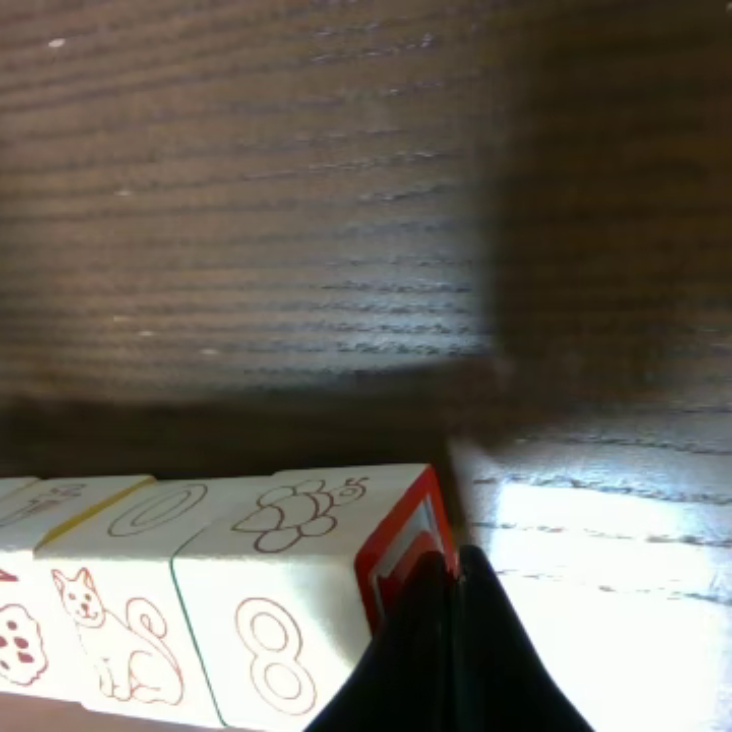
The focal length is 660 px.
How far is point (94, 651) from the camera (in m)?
0.105
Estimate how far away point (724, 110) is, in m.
0.088
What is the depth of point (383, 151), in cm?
10.2
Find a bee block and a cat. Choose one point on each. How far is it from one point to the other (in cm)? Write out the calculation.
Bee block: at (291, 572), depth ~ 8.8 cm
Cat: at (125, 647), depth ~ 10.2 cm
Gap in the image plane ~ 3.4 cm
Depth gap = 10.2 - 8.8 = 1.4 cm
Straight-line distance = sqrt(gap in the image plane**2 + depth gap**2) = sqrt(3.4**2 + 1.4**2) = 3.7 cm
